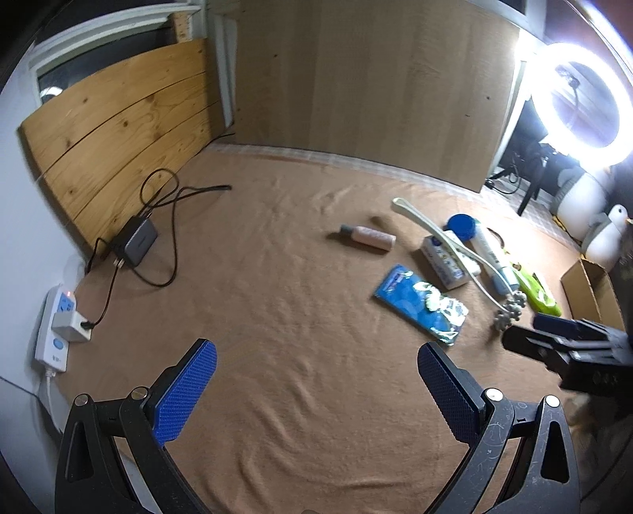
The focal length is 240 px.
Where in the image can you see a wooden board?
(118, 130)

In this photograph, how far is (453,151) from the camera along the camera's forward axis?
1.269ft

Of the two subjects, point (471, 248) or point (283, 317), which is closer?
point (283, 317)

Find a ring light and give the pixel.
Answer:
(581, 102)

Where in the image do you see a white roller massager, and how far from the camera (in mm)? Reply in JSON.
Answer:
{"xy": [455, 253], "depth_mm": 276}

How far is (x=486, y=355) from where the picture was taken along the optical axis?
0.228 m

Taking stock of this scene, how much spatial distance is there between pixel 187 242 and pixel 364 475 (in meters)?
0.350

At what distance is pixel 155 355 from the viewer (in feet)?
0.703

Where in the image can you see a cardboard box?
(589, 288)

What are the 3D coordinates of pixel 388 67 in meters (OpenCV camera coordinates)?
(0.126, -0.361, 0.312)

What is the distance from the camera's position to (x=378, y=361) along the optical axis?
0.749 ft

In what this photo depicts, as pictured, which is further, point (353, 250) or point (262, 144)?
point (262, 144)

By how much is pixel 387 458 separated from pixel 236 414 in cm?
14.8

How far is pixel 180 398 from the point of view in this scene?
0.231ft

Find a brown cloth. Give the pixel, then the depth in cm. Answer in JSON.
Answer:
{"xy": [257, 316], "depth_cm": 25.2}

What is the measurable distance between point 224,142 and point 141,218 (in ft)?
1.012

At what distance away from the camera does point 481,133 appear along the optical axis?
1.117ft

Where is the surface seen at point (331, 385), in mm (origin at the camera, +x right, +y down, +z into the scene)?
(13, 111, 213)

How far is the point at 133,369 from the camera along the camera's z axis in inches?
7.86

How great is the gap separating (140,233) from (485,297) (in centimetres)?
48.6

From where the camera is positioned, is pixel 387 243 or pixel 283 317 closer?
pixel 283 317

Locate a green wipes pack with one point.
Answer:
(536,292)

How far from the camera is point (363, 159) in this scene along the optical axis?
1.490 ft
